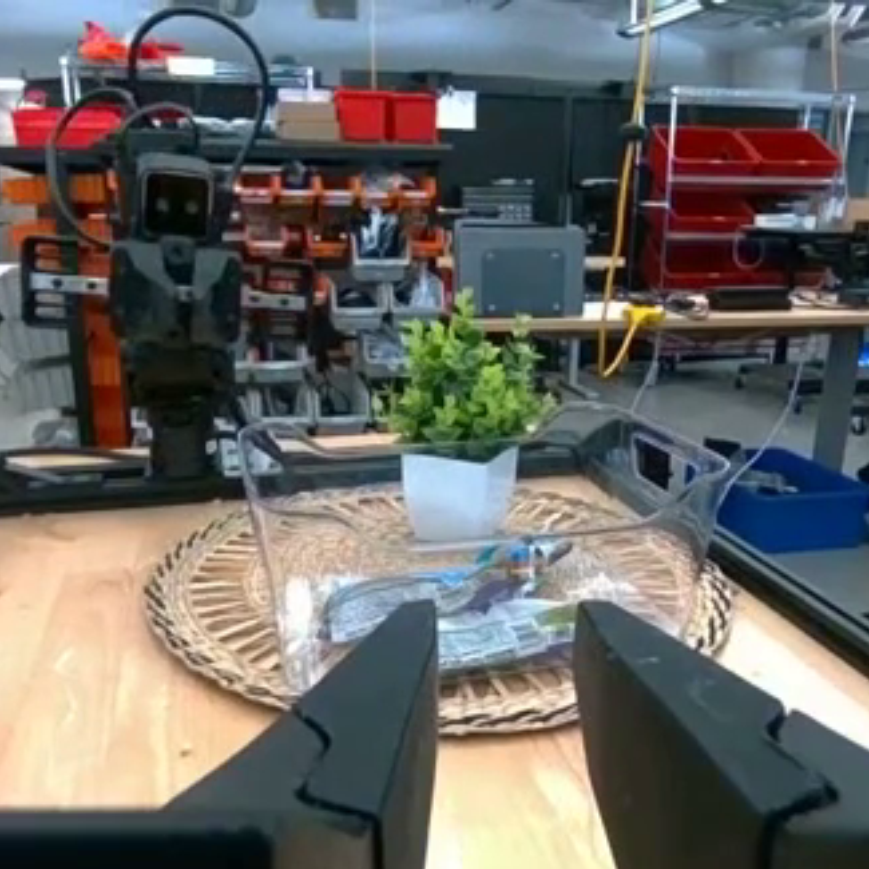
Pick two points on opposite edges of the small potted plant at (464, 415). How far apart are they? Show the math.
Physical span: about 11.4 cm
Opposite edges: (395, 430), (549, 397)
Span in pixels = sqrt((549 - 395)^2 + (430 - 397)^2) = 157 px
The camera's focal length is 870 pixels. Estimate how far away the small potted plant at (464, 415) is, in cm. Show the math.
Distance = focal length * physical span / span in pixels = 870 * 11.4 / 157 = 63.2 cm
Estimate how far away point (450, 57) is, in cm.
498.6
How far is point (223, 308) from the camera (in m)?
0.565
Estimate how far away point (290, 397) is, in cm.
253.4
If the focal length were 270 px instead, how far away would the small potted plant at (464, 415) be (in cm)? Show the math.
Distance = focal length * physical span / span in pixels = 270 * 11.4 / 157 = 19.6 cm
